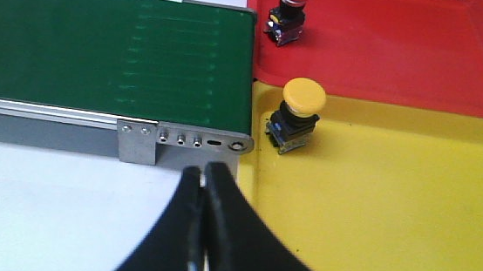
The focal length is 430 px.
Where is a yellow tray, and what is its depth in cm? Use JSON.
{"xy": [376, 204], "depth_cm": 39.7}
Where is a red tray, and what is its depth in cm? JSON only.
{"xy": [393, 34], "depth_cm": 54.6}
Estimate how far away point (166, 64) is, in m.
0.389
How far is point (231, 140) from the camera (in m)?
0.352
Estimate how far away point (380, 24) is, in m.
0.556
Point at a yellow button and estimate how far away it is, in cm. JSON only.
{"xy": [304, 95], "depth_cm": 37.3}
